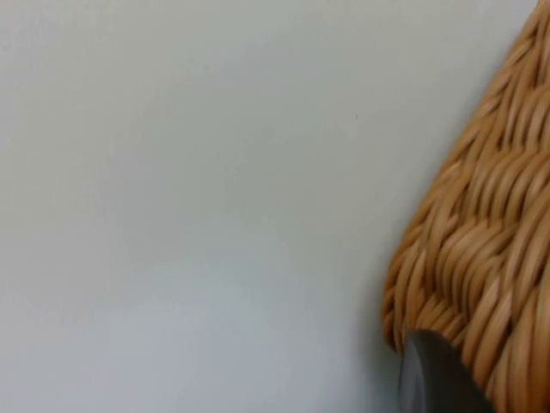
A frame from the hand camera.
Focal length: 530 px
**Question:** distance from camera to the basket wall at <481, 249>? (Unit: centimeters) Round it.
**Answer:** Approximately 14 centimeters.

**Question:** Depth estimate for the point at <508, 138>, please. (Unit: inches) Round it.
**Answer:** Approximately 6 inches.

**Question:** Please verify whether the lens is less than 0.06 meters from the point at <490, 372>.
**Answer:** No.

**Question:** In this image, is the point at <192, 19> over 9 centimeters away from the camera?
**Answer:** Yes.

